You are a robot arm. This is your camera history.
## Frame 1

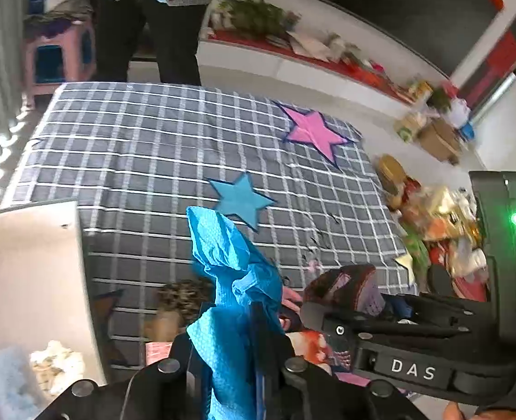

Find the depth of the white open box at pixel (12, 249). Estimated at 0.9 feet.
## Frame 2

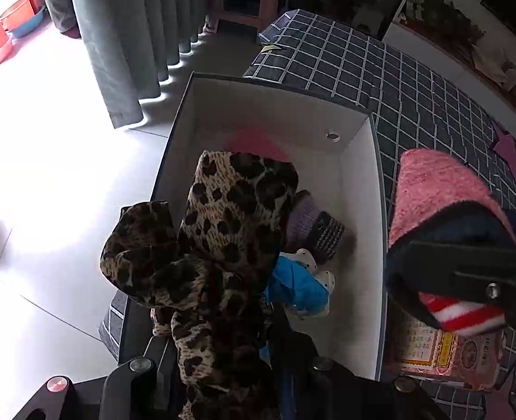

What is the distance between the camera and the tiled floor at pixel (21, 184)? About 2.7 feet.
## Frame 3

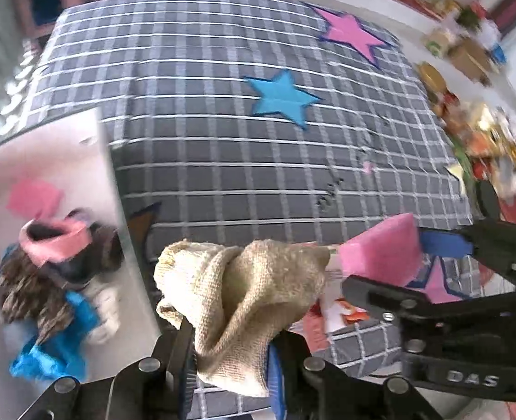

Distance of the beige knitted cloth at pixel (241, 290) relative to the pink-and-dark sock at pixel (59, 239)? Roughly 0.6 feet in a straight line.
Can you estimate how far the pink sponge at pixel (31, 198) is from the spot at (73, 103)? Close to 0.5 feet.
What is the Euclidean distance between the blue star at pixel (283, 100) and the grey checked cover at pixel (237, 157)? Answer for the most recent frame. ~0.4 feet
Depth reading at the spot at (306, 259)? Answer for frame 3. Its depth is about 0.3 feet.
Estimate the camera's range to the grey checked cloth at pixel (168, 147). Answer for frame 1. The depth is 1.6 feet.
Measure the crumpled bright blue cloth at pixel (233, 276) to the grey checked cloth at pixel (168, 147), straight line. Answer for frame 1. Somewhere around 1.4 feet.
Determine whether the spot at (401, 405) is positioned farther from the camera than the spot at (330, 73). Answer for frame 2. no
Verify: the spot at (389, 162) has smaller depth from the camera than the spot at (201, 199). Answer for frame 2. no
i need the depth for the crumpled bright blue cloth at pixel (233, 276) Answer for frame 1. Looks like 0.4 feet.
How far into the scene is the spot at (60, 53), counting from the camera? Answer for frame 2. Around 3.7 feet.
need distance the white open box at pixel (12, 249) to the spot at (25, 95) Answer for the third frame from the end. About 4.2 feet apart.
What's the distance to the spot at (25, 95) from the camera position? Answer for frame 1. Somewhere near 3.3 feet.
